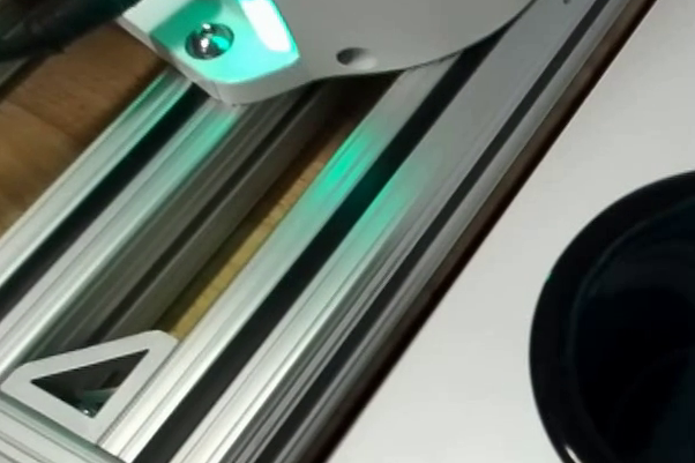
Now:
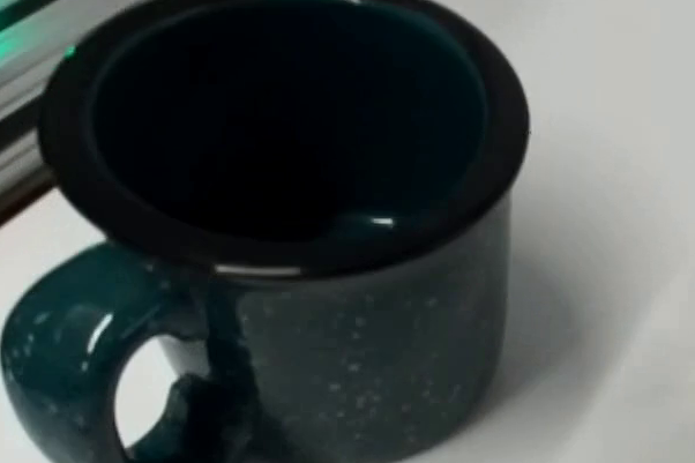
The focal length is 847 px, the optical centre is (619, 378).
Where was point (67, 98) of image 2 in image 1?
[556, 358]
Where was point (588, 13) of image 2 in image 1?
out of view
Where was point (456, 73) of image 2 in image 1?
out of view
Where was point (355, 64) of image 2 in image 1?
out of view
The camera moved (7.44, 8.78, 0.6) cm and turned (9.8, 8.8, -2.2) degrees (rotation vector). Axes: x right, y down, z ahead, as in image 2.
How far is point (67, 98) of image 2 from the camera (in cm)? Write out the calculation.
Same point in image 1: (556, 358)
Lens distortion: small
With the camera's turn undone = (556, 358) rotated by (-9.8, -8.8, 2.2) degrees = (419, 500)
Shift in y = 500 - 98 = 402 px
Pixels from centre = 500 - 378 = 122 px
Depth = (focal length * move down - pixels from centre * move ahead) / shift = (847 * 8.78 - 122 * 0.6) / 402 = (7436.66 - 73.2) / 402 = 7363.46 / 402 = 18.3 cm
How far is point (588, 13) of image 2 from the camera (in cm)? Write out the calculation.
Same point in image 1: out of view, so can't triangulate
Depth by eye: about 38.1 cm
